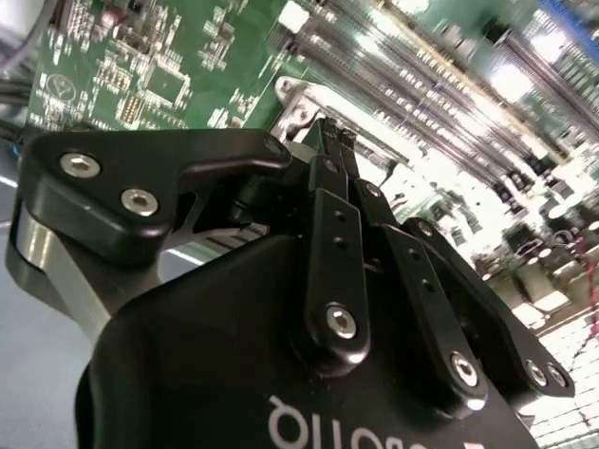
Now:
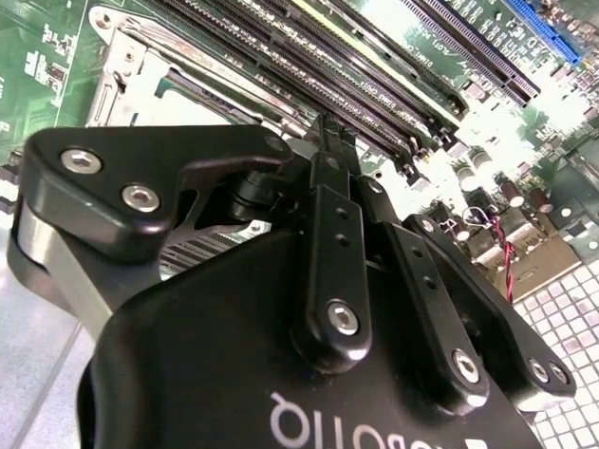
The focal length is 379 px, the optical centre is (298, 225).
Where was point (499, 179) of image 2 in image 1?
[578, 207]
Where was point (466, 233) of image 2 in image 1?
[548, 251]
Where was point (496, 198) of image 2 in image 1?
[578, 223]
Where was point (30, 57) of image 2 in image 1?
[216, 112]
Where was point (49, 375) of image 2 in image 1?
hidden
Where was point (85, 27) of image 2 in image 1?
[268, 90]
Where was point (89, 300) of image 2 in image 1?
on the gripper
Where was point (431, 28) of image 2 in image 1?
[543, 92]
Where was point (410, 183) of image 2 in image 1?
[514, 213]
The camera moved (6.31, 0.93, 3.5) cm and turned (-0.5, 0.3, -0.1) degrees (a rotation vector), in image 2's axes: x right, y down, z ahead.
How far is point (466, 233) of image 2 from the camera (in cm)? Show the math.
Match in image 1: (548, 251)
Lens distortion: small
With the camera's turn undone = (548, 251) rotated by (0.5, -0.3, 0.1) degrees = (545, 248)
Parallax in x = 545 - 466 = 79 px
Pixels from centre = 545 - 298 = 247 px
Depth = (focal length · move right - pixels from centre · move ahead) / parallax = (379 · 6.31 - 247 · 3.5) / 79 = (2391.49 - 864.5) / 79 = 1526.99 / 79 = 19.3 cm
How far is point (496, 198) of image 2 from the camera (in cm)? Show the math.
Match in image 1: (578, 223)
Lens distortion: small
With the camera's turn undone = (578, 223) rotated by (0.5, -0.3, 0.1) degrees = (575, 220)
Parallax in x = 575 - 496 = 79 px
Pixels from centre = 575 - 298 = 277 px
Depth = (focal length · move right - pixels from centre · move ahead) / parallax = (379 · 6.31 - 277 · 3.5) / 79 = (2391.49 - 969.5) / 79 = 1421.99 / 79 = 18.0 cm
